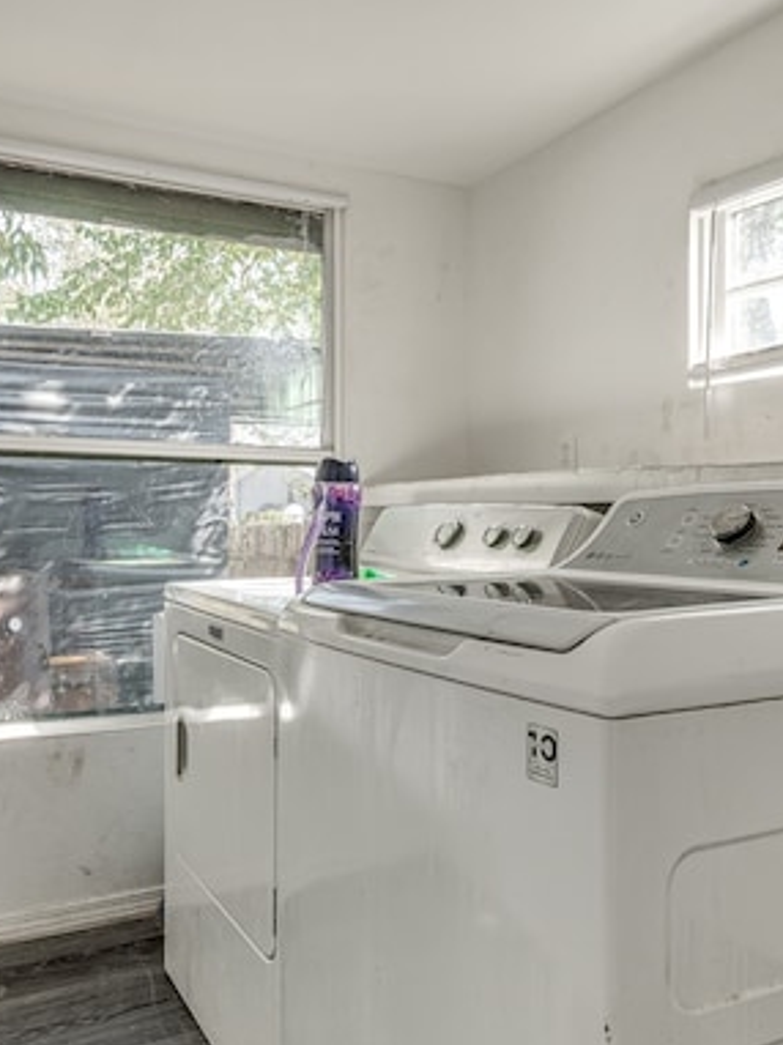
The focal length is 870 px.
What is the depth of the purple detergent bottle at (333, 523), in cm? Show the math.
Endpoints: (333, 456), (327, 582)
Physical size ≈ 23.7 cm
Apparent size = √((333 - 327)² + (582 - 456)²) = 126 px
Distance = focal length · physical size / apparent size = 870 · 23.7 / 126 = 163.6 cm
